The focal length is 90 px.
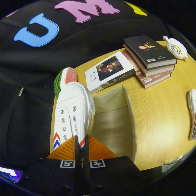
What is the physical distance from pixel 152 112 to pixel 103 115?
233 mm

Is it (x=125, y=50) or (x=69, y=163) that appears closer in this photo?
(x=69, y=163)

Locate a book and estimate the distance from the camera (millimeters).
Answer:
(109, 71), 436 millimeters

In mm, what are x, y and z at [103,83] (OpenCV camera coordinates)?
(31, -83, 431)

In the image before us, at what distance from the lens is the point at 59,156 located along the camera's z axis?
0.229 ft

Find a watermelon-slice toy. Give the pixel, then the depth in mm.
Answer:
(65, 77), 502 mm

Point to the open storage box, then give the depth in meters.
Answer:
(115, 122), 0.377 meters

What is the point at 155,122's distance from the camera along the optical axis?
0.293 m

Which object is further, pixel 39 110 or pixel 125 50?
pixel 39 110

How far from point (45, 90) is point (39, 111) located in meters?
0.311

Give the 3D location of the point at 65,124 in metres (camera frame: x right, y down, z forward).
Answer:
(-0.056, 0.054, 0.142)

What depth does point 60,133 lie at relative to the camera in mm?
141

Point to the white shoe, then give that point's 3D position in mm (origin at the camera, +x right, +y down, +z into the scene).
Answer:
(73, 108), at (-42, 21, 145)

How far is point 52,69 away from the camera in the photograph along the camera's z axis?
2.425ft

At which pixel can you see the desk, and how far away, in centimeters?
[158, 114], 29.7 centimeters

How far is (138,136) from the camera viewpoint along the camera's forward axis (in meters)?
0.300

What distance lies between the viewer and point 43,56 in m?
0.595

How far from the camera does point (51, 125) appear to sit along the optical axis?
0.609 m

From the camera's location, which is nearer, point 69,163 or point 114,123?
point 69,163

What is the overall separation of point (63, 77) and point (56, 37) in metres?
0.402

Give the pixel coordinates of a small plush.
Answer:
(175,48)

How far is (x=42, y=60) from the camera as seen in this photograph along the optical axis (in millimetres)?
623

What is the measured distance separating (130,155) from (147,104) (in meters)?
0.250
